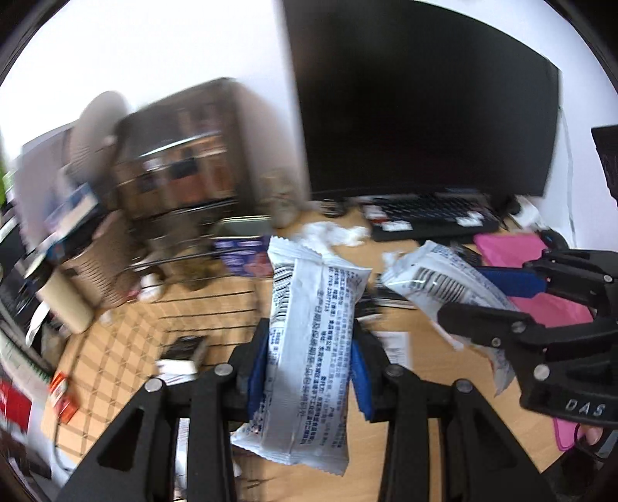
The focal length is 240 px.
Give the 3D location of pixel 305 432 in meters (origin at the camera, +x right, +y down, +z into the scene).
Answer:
(0.000, 0.069, 0.079)

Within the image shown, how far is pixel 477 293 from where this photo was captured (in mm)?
104

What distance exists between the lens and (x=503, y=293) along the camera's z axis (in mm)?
114

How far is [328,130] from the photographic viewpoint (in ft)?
0.928

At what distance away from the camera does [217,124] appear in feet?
1.000

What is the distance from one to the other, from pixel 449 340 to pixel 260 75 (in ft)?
1.754

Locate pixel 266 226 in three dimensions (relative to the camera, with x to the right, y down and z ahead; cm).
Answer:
(-5.9, -5.4, 34.1)

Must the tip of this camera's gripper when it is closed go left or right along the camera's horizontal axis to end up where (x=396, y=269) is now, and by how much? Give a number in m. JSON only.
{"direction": "right", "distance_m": 0.053}

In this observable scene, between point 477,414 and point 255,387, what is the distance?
0.078 meters

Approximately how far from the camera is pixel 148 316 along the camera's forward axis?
33.5 cm

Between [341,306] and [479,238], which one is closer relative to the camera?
[341,306]

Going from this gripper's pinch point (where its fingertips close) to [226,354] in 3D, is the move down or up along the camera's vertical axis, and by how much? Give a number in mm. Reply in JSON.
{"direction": "down", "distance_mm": 83}

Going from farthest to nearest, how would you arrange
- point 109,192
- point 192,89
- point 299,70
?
point 109,192 → point 192,89 → point 299,70

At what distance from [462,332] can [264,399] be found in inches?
4.12

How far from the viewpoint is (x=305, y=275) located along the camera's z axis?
0.109 m

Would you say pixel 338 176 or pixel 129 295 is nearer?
pixel 338 176

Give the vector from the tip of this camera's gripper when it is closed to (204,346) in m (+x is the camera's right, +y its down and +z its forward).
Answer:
(-0.125, 0.069, 0.131)

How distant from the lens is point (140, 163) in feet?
0.991

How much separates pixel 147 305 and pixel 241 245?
0.221 meters

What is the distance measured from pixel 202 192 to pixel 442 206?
1.514 ft

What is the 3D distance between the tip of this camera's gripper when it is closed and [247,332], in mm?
197

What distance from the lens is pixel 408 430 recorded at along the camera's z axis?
50 mm

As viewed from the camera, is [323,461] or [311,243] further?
[311,243]

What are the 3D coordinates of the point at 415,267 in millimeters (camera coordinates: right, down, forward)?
(61, 2, 124)

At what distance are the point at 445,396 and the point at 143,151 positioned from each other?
46.5 centimetres

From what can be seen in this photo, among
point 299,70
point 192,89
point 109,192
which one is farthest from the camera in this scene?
point 109,192

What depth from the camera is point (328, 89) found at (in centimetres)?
24.3
